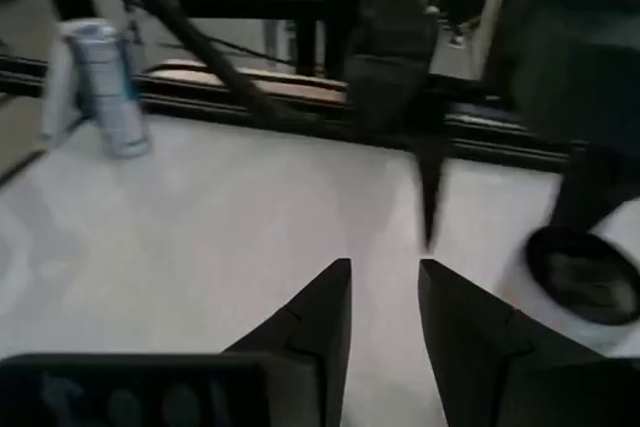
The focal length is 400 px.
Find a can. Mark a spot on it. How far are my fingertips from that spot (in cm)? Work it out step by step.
Where the fingertips would meet: pixel (388, 276), depth ≈ 10.9 cm
Can: pixel (95, 41), depth ≈ 37.6 cm
Ahead = object depth - fingertip depth = 37.6 - 10.9 = 26.7 cm
Right of the fingertips ≈ -25.4 cm
Down from the fingertips ≈ -17.8 cm
Total distance = √(ahead² + right² + down²) = √(26.7² + (-25.4)² + (-17.8)²) = 40.9 cm
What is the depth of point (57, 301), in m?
0.312
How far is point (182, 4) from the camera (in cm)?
76.9
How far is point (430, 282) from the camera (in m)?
0.091
